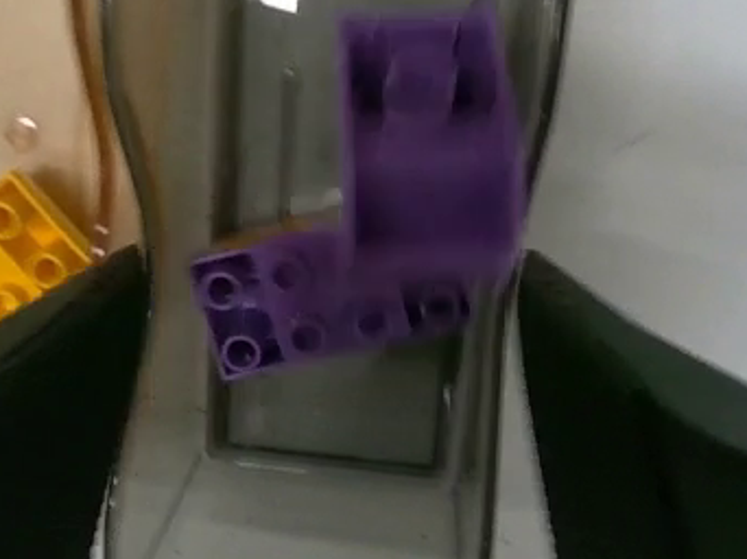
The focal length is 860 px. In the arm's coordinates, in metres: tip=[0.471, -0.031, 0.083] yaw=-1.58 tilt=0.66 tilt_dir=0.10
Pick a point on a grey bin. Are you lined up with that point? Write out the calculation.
Grey bin: at (300, 512)
Where the gripper would land if lowered straight down: (364, 176)
Gap right in the picture ≈ -0.014 m
Gap up in the picture ≈ -0.085 m
Picture right, in the arm's axes = (cos(yaw), sin(yaw)) = (cos(-1.58), sin(-1.58)) = (-0.009, -1.000)
Picture up, in the arm's axes = (-sin(yaw), cos(yaw)) = (1.000, -0.009)
Move = gap right × picture right + gap up × picture up = -0.014 × (-0.009, -1.000) + (-0.085) × (1.000, -0.009) = (-0.085, 0.015) m
New position = tip + move = (0.471, -0.031) + (-0.085, 0.015) = (0.386, -0.016) m
Length of the move = √((-0.085)² + 0.015²) = 0.086 m
Lined up (within 0.02 m)? 0.086 ≥ 0.02, so no
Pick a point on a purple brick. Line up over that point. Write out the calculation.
Purple brick: at (431, 127)
Where the gripper would land if lowered straight down: (364, 176)
Gap right in the picture ≈ 0.017 m
Gap up in the picture ≈ 0.022 m
Picture right, in the arm's axes = (cos(yaw), sin(yaw)) = (cos(-1.58), sin(-1.58)) = (-0.009, -1.000)
Picture up, in the arm's axes = (-sin(yaw), cos(yaw)) = (1.000, -0.009)
Move = gap right × picture right + gap up × picture up = 0.017 × (-0.009, -1.000) + 0.022 × (1.000, -0.009) = (0.022, -0.017) m
New position = tip + move = (0.471, -0.031) + (0.022, -0.017) = (0.493, -0.048) m
Length of the move = √(0.022² + (-0.017)²) = 0.028 m
Lined up before the move (within 0.02 m)? 0.028 ≥ 0.02, so no
